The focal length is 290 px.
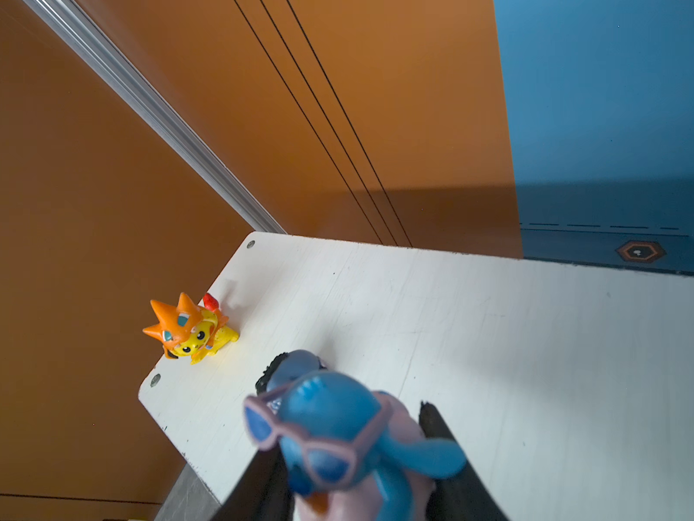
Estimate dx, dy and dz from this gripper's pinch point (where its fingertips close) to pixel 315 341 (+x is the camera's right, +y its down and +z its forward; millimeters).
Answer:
(-27, 10, 133)

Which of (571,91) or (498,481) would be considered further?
(571,91)

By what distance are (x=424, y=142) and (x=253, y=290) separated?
0.276 m

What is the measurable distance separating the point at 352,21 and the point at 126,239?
1.859 feet

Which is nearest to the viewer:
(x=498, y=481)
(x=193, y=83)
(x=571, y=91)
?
(x=498, y=481)

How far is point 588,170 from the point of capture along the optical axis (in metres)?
0.308

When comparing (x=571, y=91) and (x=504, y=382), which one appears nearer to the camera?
(x=504, y=382)

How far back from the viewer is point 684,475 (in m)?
0.104

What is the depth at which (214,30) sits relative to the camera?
396 millimetres

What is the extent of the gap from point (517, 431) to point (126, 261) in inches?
27.61

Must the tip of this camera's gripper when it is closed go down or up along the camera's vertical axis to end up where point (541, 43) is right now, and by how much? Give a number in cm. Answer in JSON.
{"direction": "up", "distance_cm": 22.5}

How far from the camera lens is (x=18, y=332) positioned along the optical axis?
0.506m

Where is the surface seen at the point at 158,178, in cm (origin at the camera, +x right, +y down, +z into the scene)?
(-39.3, -16.1, 62.6)

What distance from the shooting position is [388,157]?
1.418ft

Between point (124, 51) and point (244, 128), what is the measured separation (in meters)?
0.232

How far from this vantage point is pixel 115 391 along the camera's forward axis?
0.609 metres

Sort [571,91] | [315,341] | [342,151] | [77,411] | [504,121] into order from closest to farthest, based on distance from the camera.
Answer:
[315,341]
[571,91]
[504,121]
[342,151]
[77,411]

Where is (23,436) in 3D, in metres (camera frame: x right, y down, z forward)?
(-0.540, 0.276, 0.524)

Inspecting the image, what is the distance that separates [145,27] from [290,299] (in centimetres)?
48.3

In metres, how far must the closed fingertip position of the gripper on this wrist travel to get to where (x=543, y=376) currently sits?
0.106

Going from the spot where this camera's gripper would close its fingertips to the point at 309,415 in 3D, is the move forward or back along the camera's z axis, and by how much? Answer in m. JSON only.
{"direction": "back", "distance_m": 0.029}

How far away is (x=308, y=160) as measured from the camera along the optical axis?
52.7cm

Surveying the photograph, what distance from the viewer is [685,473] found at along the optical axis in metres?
0.104

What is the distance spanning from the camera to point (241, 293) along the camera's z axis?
12.33 inches

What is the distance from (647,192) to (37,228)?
0.863m

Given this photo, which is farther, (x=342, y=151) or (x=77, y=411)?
(x=77, y=411)

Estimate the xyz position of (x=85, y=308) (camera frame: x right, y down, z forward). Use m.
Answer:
(-0.480, 0.082, 0.564)
